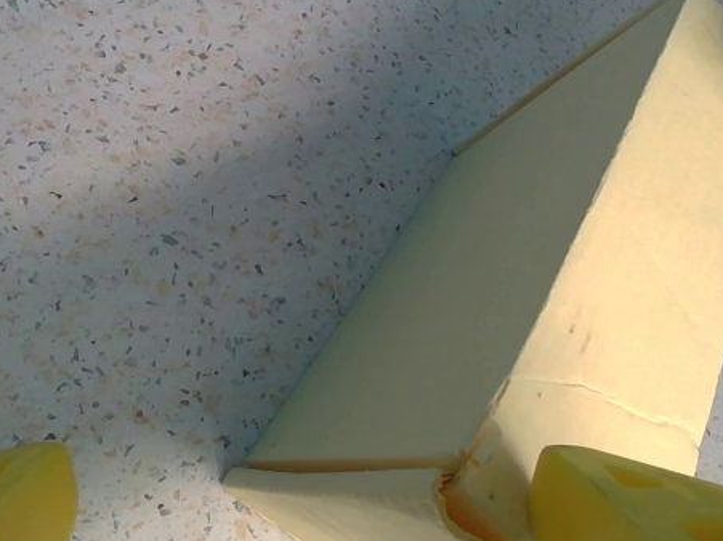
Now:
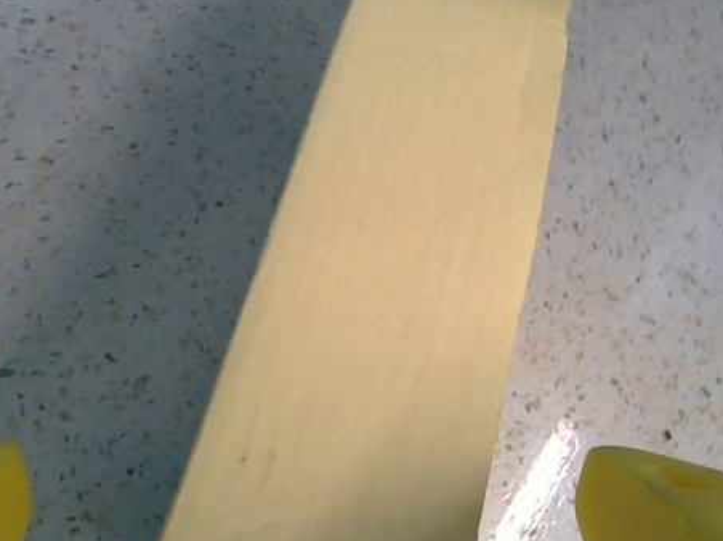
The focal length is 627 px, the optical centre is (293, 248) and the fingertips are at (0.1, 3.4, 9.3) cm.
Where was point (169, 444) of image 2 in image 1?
[283, 365]
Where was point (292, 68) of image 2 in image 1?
[468, 104]
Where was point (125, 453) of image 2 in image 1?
[246, 356]
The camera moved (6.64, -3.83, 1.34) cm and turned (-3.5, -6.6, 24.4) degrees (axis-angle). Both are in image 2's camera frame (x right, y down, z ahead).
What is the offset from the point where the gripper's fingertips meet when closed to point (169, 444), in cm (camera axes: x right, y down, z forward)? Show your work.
In image 1: (283, 365)
Lens distortion: small
Without the rotation = (283, 365) rotated by (3.5, 6.6, -24.4) degrees = (394, 306)
Disparity in x = 394 − 169 = 225 px
Pixels from centre = 394 − 293 = 101 px
Depth = (focal length × move right − pixels from centre × move ahead) ÷ disparity = (627 × 6.64 − 101 × 1.34) ÷ 225 = (4163.28 − 135.34) ÷ 225 = 4027.94 ÷ 225 = 17.9 cm
Right of the camera = (x − centre x) × depth ÷ focal length = (169 − 293) × 17.9 ÷ 627 = -3.5 cm
Down from the camera = (y − centre y) × depth ÷ focal length = (444 − 248) × 17.9 ÷ 627 = 5.6 cm
From the fingertips = (right, down, depth) − fingertips = (-3.5, 5.6, 17.9) − (0.1, 3.4, 9.3) = (-3.6, 2.2, 8.6) cm
Would closing now pinch that exact spot? no
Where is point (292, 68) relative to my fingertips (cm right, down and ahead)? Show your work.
In image 1: (468, 104)
Lens distortion: small
Without the rotation = (468, 104) rotated by (3.5, 6.6, -24.4) degrees = (462, -20)
Disparity in x = 462 − 292 = 170 px
Pixels from centre = 462 − 293 = 169 px
Depth = (focal length × move right − pixels from centre × move ahead) ÷ disparity = (627 × 6.64 − 169 × 1.34) ÷ 170 = (4163.28 − 226.46) ÷ 170 = 3936.82 ÷ 170 = 23.2 cm
Right of the camera = (x − centre x) × depth ÷ focal length = (292 − 293) × 23.2 ÷ 627 = 0.0 cm
Down from the camera = (y − centre y) × depth ÷ focal length = (68 − 248) × 23.2 ÷ 627 = -6.7 cm
From the fingertips = (right, down, depth) − fingertips = (0.0, -6.7, 23.2) − (0.1, 3.4, 9.3) = (-0.1, -10.1, 13.9) cm
Would closing now pinch that exact spot? no
